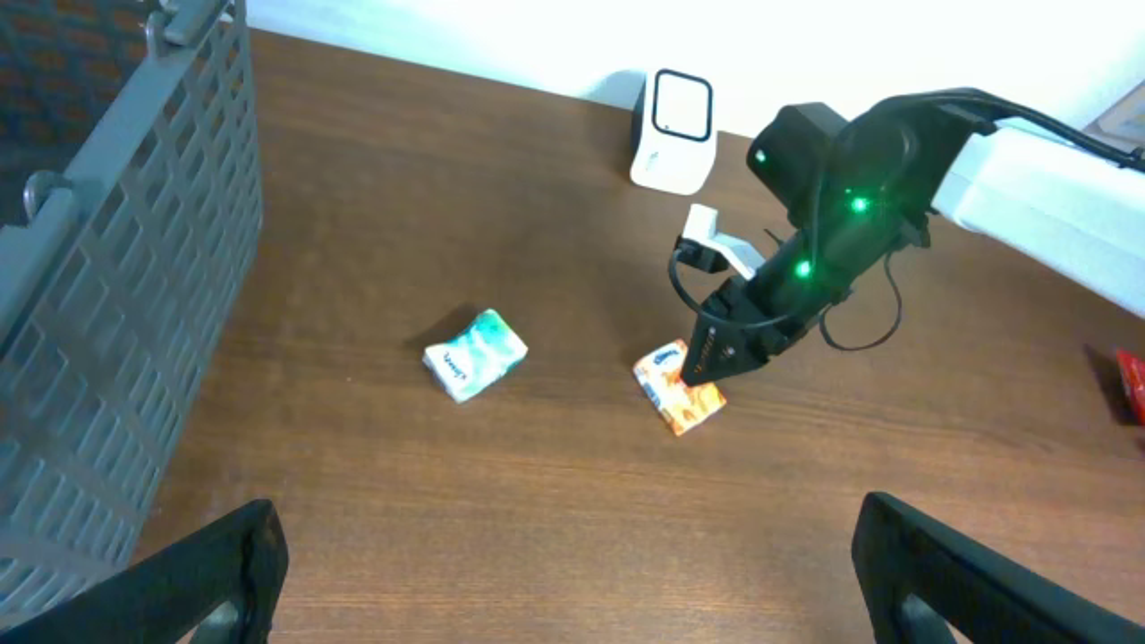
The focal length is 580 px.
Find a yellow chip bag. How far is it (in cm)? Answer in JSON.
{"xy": [686, 403], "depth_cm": 53.0}
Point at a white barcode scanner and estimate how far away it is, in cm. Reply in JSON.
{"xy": [673, 131], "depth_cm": 65.1}
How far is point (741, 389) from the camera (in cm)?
58.0
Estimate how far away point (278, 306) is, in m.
0.497
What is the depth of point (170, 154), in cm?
28.8
